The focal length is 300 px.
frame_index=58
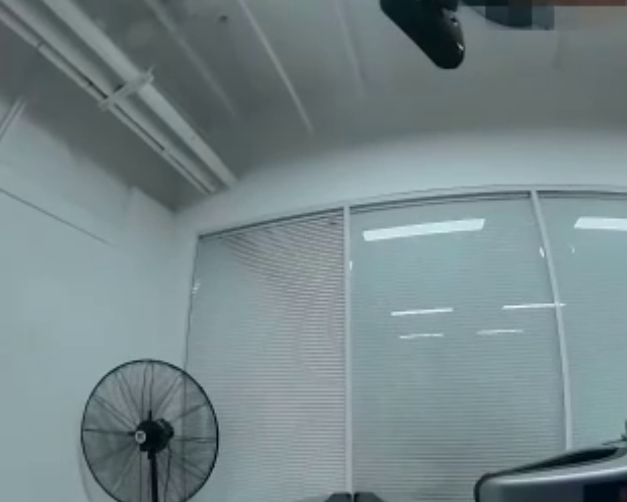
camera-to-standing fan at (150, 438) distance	4.4 ft
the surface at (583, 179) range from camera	5.1 ft
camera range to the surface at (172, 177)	8.4 ft
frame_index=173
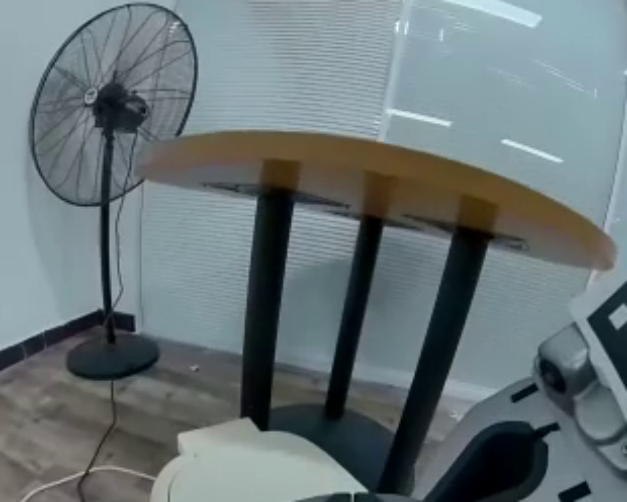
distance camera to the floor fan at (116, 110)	3.7 ft
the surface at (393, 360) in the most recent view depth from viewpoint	4.3 ft
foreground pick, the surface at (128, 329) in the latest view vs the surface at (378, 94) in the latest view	the surface at (378, 94) in the latest view
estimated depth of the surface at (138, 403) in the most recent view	3.1 ft
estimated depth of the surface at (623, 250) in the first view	4.3 ft
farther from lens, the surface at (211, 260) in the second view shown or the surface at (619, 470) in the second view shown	the surface at (211, 260) in the second view shown
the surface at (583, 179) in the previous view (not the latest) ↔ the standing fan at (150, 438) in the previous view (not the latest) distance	9.7 ft
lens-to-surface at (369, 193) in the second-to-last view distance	6.4 ft
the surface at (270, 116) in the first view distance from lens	8.5 ft
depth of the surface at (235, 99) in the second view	4.8 ft
